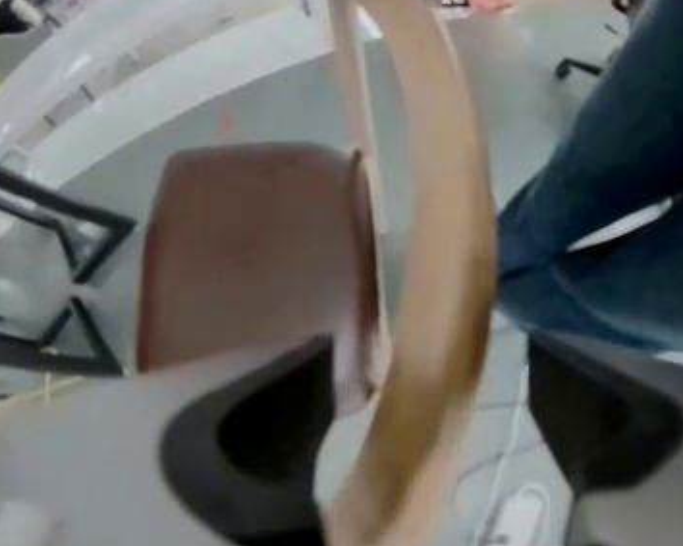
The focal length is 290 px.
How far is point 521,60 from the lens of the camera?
74.7 centimetres

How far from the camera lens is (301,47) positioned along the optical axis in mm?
1130

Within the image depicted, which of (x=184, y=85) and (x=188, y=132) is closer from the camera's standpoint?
(x=188, y=132)

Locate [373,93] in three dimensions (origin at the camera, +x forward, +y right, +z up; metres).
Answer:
(0.820, 0.078, 0.574)

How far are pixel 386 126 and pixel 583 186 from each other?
0.686 metres

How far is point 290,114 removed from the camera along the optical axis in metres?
0.872

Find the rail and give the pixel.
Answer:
(415, 203)

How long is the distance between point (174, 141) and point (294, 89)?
461 millimetres

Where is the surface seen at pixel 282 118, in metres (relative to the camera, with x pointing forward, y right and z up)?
(0.875, -0.214, 0.485)

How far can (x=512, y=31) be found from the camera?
0.770m

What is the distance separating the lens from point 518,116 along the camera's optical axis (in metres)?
0.730

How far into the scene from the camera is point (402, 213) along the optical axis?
0.761m

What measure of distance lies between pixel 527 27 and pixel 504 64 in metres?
0.319

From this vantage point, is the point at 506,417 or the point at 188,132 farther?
the point at 188,132

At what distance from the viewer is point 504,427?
25.38 inches

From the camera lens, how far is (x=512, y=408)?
64.8 centimetres

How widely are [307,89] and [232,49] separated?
736 mm
